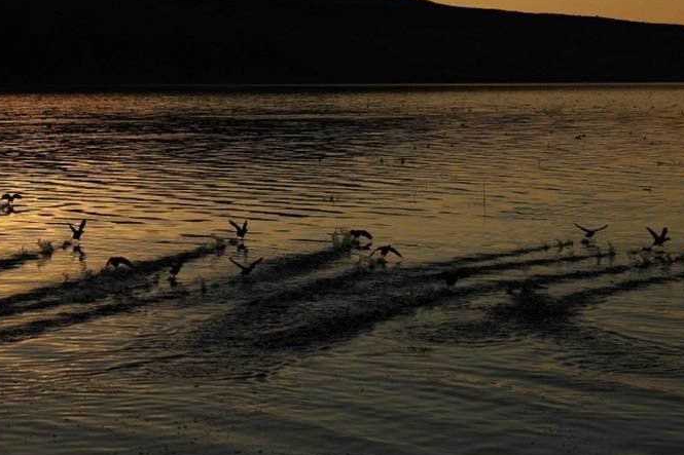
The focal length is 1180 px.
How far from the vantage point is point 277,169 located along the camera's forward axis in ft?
174

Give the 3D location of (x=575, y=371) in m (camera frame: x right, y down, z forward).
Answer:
(3.43, 2.11, 17.51)

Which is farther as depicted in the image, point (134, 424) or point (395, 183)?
point (395, 183)

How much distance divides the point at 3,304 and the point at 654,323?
11.7m

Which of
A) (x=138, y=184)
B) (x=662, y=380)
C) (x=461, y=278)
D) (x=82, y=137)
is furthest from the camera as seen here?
(x=82, y=137)

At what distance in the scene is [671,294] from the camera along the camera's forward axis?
23.7 m

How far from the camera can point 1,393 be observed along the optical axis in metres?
15.7

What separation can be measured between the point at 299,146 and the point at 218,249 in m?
39.8

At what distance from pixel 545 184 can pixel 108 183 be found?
17.3 meters

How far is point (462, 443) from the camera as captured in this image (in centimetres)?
1415

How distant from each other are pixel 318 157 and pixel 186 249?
104ft

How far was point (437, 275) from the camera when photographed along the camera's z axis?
81.8ft

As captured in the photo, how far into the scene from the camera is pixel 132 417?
14776 millimetres

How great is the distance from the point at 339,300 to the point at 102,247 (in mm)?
8798

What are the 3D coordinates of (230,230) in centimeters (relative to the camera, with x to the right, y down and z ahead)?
(-302, 8, 3208)

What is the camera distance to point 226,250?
28.5 m

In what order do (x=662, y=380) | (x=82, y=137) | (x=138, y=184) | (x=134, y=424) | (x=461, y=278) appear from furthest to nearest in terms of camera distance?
(x=82, y=137) → (x=138, y=184) → (x=461, y=278) → (x=662, y=380) → (x=134, y=424)

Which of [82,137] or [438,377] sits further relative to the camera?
[82,137]

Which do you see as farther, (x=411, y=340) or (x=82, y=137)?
(x=82, y=137)

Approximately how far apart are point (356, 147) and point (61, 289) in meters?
45.6

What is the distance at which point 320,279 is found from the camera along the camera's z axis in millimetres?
24335

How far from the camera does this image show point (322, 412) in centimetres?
1521

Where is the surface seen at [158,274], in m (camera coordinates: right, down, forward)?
(-3.87, 1.00, 24.89)
